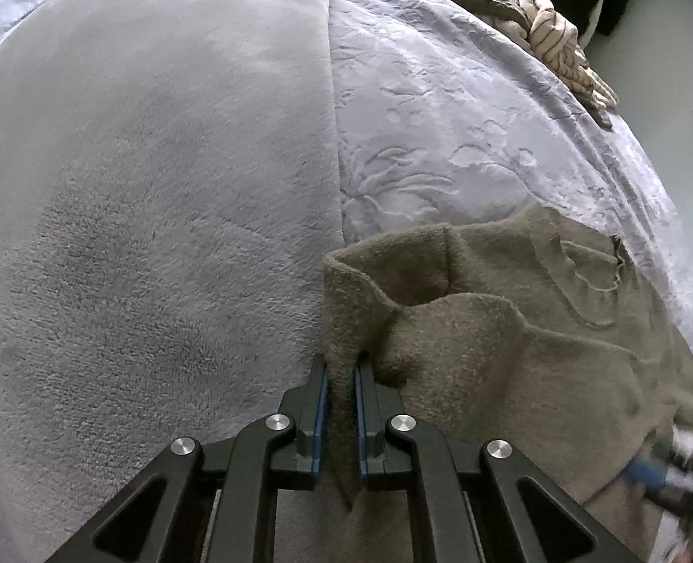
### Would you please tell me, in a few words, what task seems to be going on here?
Handling a garment, possibly to fold it.

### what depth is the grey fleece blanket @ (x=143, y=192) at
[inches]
4.3 in

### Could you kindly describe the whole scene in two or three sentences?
A dark two-jawed gripper is holding the edge of an olive-brown garment that lies on soft, pale grey bedding. The bedding is plush on the left and has an embossed pattern on the right. A striped beige cloth lies near the top, and part of something dark and blue is blurred at the lower right.

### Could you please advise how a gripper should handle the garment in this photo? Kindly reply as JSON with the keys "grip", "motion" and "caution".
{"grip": "pinch a fold of the fabric gently but firmly", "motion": "lift and move it slowly, keeping the fabric smooth", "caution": "avoid pulling hard, which could stretch the knit, and avoid catching the bedding underneath"}

